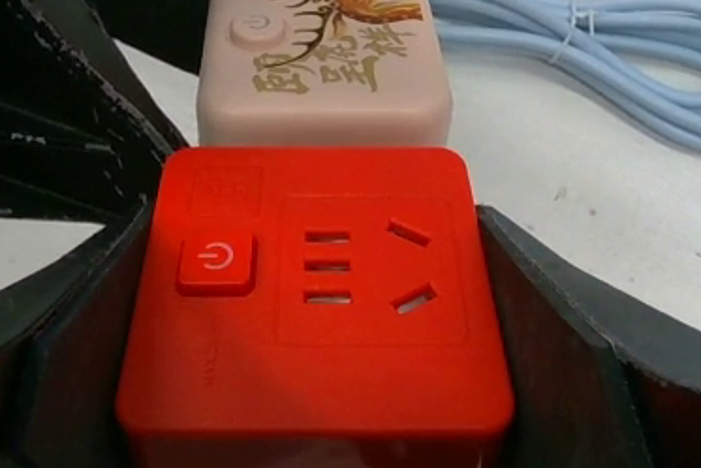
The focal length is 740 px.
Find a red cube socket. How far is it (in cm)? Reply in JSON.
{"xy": [314, 401], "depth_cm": 10.7}
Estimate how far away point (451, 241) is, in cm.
12.7
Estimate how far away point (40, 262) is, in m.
0.345
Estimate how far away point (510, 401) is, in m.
0.110
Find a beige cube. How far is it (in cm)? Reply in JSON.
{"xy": [314, 59], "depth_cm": 16.6}
